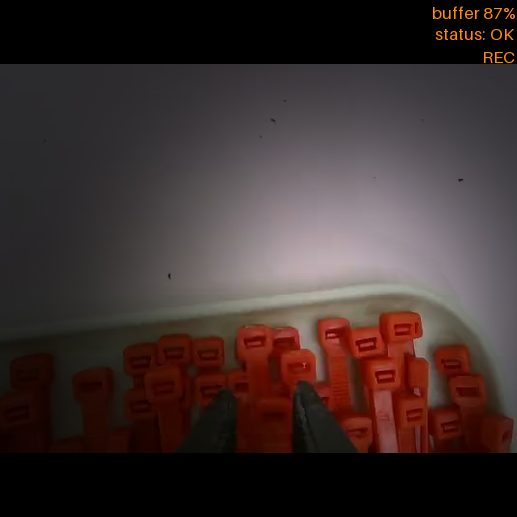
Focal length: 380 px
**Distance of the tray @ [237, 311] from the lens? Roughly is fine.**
110 millimetres

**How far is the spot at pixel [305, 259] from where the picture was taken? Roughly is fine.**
124 millimetres

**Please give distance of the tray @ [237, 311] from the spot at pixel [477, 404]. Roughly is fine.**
78 millimetres

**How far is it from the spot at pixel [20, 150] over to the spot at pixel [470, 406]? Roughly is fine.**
160 millimetres

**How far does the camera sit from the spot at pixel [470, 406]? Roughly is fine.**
111 millimetres

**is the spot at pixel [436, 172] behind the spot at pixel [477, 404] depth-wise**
Yes

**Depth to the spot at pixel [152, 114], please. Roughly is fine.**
126 millimetres

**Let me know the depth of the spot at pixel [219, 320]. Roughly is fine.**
112 millimetres

